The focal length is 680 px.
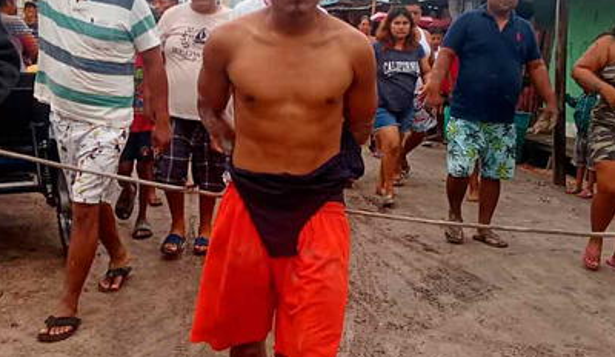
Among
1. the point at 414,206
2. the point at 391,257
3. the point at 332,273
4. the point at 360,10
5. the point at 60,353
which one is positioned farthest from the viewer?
the point at 360,10

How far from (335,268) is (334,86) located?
59cm

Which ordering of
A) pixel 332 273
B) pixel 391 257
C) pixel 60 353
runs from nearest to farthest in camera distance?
pixel 332 273 < pixel 60 353 < pixel 391 257

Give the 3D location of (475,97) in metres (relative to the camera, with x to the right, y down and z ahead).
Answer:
(1.29, -0.62, 5.26)

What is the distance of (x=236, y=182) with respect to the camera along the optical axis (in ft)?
7.49

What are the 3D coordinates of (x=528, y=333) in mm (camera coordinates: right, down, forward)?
(1224, 857, 3832)

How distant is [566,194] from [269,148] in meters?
6.54

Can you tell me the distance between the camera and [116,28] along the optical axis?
3.58 m

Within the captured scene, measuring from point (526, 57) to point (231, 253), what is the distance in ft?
12.6

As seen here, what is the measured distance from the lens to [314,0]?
2.20 metres

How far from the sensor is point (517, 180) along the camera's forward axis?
8.72m

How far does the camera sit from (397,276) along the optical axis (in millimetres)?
4660

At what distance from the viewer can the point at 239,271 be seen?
222 centimetres

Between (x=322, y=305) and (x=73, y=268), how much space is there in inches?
76.0

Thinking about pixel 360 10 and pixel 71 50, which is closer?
pixel 71 50

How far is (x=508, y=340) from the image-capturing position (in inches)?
146

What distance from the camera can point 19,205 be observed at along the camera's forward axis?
600 cm

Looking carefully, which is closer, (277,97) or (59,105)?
(277,97)

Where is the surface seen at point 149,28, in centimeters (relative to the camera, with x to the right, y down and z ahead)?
(-86, -82, 369)

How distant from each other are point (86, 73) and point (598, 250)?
3.73 metres

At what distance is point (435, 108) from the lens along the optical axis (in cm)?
589

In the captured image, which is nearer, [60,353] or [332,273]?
[332,273]

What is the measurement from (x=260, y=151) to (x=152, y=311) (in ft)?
6.35
